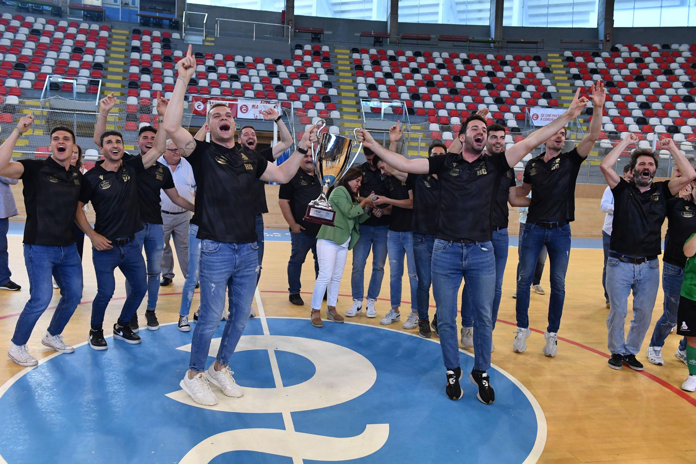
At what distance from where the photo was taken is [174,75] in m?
22.6

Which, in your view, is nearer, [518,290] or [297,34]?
[518,290]

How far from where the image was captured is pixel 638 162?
15.5 ft

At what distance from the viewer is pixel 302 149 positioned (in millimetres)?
4039

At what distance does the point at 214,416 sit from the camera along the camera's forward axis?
365cm

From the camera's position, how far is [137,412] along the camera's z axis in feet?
11.9

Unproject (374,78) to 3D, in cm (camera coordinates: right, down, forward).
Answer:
(132, -769, 2534)

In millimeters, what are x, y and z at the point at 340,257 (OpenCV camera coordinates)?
(-93, 303, 6023)

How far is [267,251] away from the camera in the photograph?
11578 mm

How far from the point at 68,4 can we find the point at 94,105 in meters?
14.3

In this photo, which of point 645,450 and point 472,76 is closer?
point 645,450

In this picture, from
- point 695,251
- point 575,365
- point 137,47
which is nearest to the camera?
point 695,251

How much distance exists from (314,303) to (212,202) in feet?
7.94

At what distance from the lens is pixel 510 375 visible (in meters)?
4.66

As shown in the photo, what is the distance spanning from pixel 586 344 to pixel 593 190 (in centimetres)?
1332

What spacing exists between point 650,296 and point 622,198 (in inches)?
38.4

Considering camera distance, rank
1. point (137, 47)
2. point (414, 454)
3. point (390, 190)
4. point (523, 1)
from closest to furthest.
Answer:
point (414, 454)
point (390, 190)
point (137, 47)
point (523, 1)

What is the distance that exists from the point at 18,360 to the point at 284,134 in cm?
303

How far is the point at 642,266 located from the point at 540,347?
139 centimetres

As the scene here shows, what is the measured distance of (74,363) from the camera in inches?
176

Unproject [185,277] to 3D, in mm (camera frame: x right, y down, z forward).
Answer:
(-2001, 558, 6234)

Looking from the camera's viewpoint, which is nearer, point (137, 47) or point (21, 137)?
point (21, 137)

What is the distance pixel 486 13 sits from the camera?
99.9 ft
